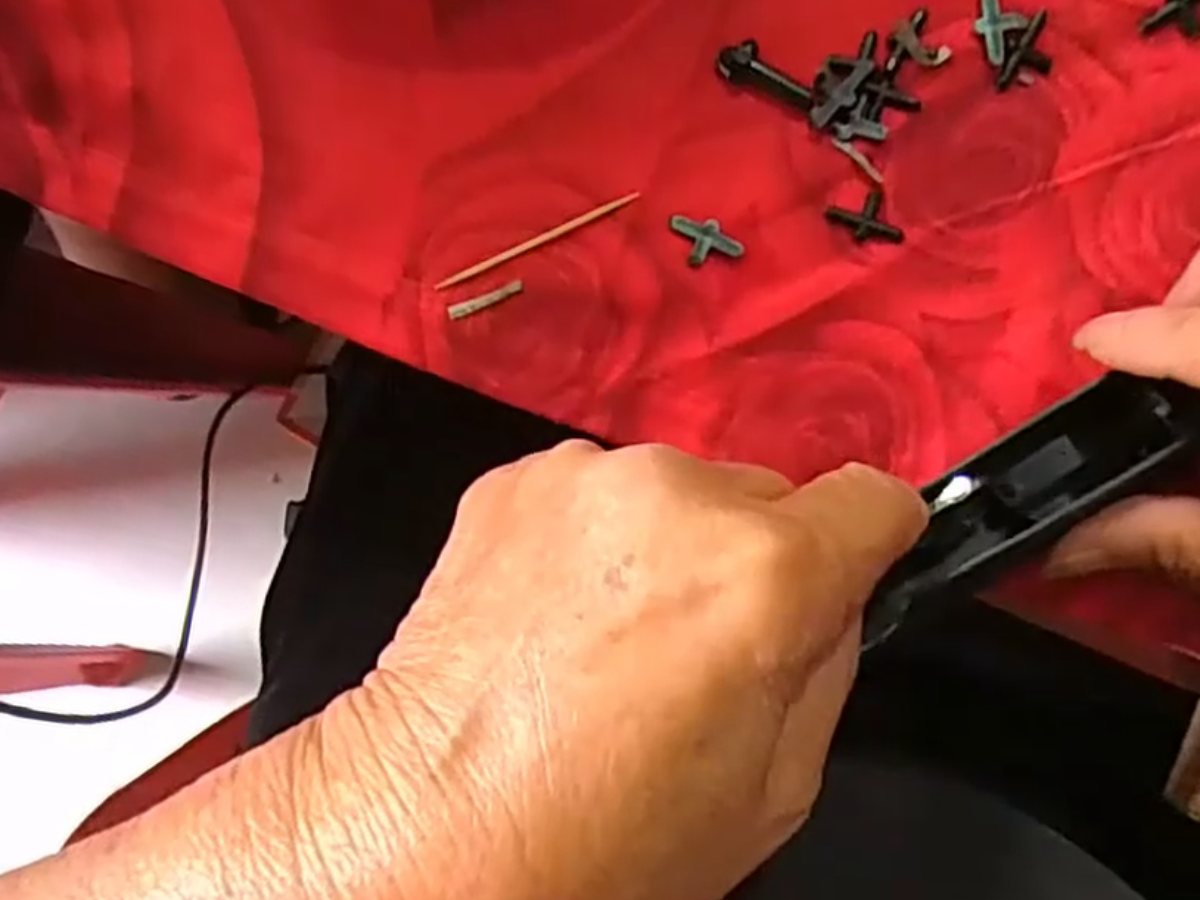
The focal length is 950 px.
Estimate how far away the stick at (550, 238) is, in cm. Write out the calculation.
Edges: (435, 289), (640, 193)
Physical span ≈ 6.4 cm
Apparent span = √((640 - 435)² + (289 - 193)²) = 226 px
Depth = focal length × physical span / apparent span = 950 × 6.4 / 226 = 26.9 cm
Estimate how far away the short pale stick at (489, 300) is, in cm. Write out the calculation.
Edges: (447, 315), (523, 286)
Physical span ≈ 2.3 cm
Apparent span = √((523 - 447)² + (315 - 286)²) = 81 px
Depth = focal length × physical span / apparent span = 950 × 2.3 / 81 = 27.0 cm
